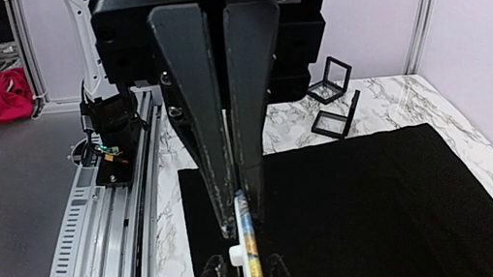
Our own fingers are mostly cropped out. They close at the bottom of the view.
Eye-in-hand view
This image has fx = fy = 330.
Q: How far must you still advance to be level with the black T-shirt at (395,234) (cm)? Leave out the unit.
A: 24.1
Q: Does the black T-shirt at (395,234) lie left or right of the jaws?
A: right
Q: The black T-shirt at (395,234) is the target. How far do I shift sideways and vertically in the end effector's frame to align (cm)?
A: right: 23.2 / down: 27.8
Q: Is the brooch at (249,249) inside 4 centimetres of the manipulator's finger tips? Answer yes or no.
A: yes
